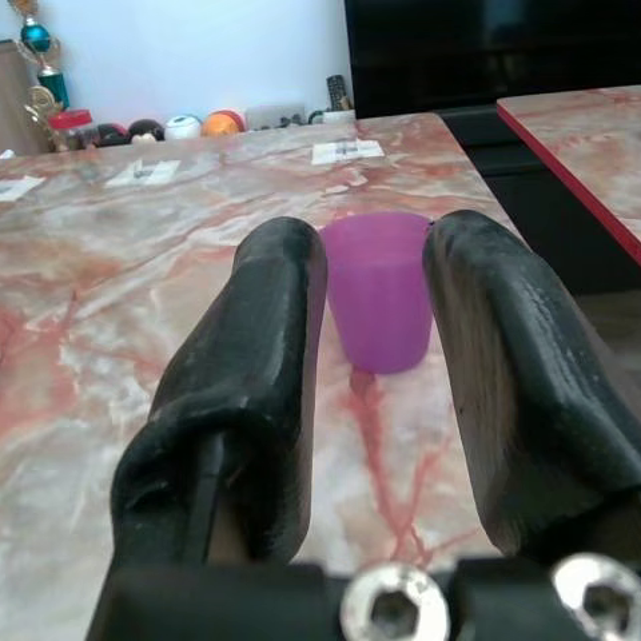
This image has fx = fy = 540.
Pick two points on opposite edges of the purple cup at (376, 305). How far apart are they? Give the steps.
Physical span ~ 9.2 cm
Opposite edges: (374, 214), (379, 373)
Span in the image = sqrt((379 - 374)**2 + (373 - 214)**2) = 159 px
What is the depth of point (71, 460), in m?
0.28
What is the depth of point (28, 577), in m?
0.23
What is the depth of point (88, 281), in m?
0.47
